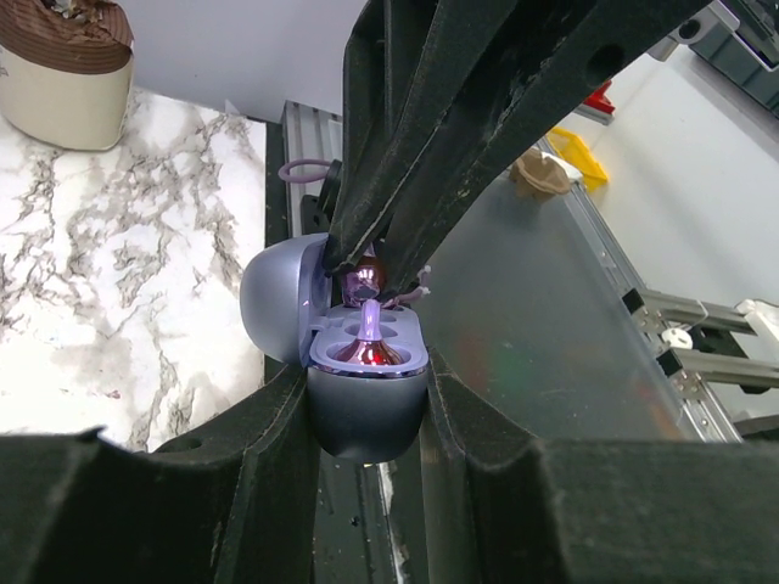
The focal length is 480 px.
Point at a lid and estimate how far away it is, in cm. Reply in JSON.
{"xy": [285, 285], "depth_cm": 11.3}
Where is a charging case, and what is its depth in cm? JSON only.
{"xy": [366, 408], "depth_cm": 9.5}
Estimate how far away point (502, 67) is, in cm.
12.0
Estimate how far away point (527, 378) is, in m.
0.533
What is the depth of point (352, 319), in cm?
12.9
